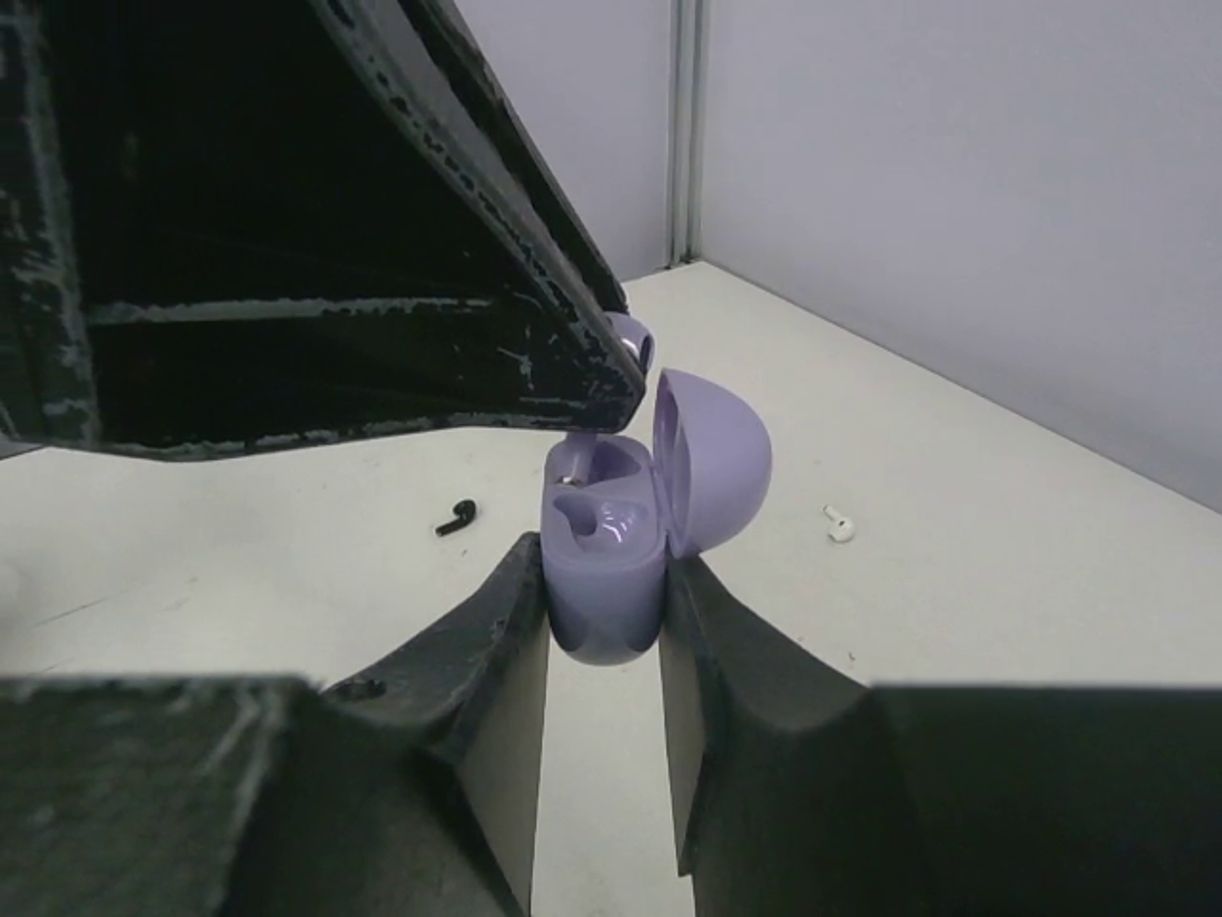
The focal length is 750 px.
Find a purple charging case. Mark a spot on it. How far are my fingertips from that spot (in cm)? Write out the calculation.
Where the fingertips would meet: pixel (606, 551), depth: about 14.9 cm
Purple charging case: pixel (621, 501), depth: about 12.6 cm
Ahead = object depth - fingertip depth = 12.6 - 14.9 = -2.3 cm
Right of the fingertips: about 0.3 cm
Down from the fingertips: about -1.1 cm
Total distance = sqrt(ahead^2 + right^2 + down^2) = sqrt((-2.3)^2 + 0.3^2 + (-1.1)^2) = 2.6 cm
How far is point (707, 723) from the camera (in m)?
0.077
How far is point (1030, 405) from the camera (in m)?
0.601
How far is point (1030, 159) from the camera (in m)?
0.536
